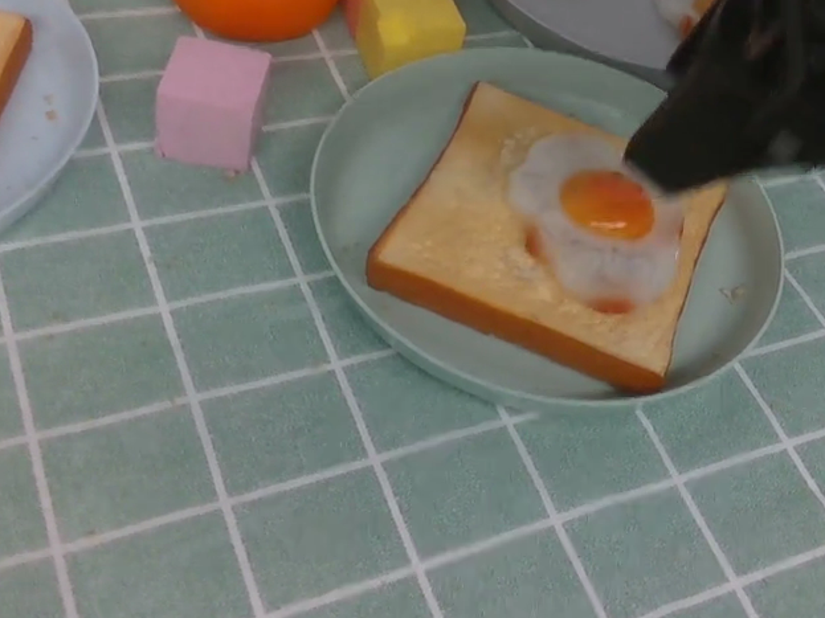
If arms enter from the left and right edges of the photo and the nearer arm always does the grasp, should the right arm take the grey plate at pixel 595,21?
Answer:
yes
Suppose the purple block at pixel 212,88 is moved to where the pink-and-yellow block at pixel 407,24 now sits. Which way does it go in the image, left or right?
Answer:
right
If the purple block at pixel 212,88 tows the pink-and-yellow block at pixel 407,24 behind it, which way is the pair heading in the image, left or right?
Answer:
left
